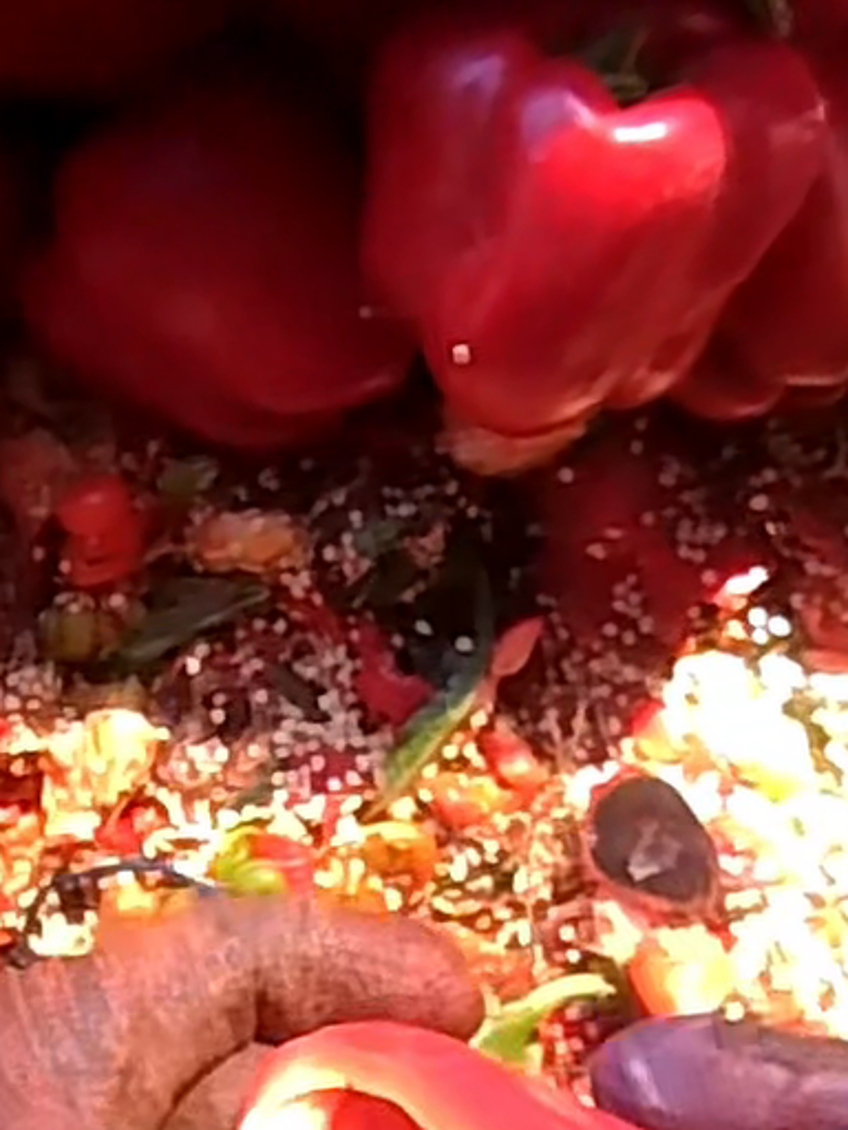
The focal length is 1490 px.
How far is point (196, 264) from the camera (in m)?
0.365
